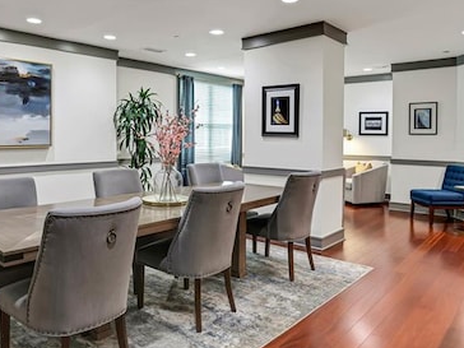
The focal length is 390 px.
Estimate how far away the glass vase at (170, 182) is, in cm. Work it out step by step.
Opposite edges: (169, 164), (168, 204)
True span ≈ 32.5 cm
Span in the image = √((169 - 168)² + (204 - 164)²) = 40 px
Distance from the camera = focal length · true span / span in the image = 390 · 32.5 / 40 = 316.9 cm
